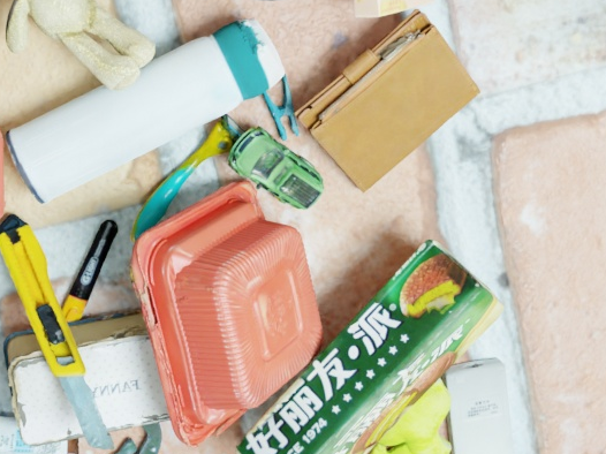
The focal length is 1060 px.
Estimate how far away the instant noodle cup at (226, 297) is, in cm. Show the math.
Edge pixels: (202, 199), (258, 406)
Actual size across the view ≈ 17.2 cm
Size in the image = √((258 - 202)² + (406 - 199)²) = 214 px
Depth = focal length · actual size / size in the image = 1060 · 17.2 / 214 = 85.2 cm
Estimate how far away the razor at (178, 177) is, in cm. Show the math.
Edge pixels: (234, 123), (131, 236)
Actual size across the view ≈ 12.8 cm
Size in the image = √((234 - 131)² + (236 - 123)²) = 153 px
Depth = focal length · actual size / size in the image = 1060 · 12.8 / 153 = 88.7 cm
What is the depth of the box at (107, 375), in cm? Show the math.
Edge pixels: (11, 392), (156, 364)
Actual size across the view ≈ 12.5 cm
Size in the image = √((156 - 11)² + (392 - 364)²) = 148 px
Depth = focal length · actual size / size in the image = 1060 · 12.5 / 148 = 89.5 cm
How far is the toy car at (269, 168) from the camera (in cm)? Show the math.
Edge pixels: (234, 141), (320, 196)
Actual size across the view ≈ 8.5 cm
Size in the image = √((320 - 234)² + (196 - 141)²) = 102 px
Depth = focal length · actual size / size in the image = 1060 · 8.5 / 102 = 88.3 cm
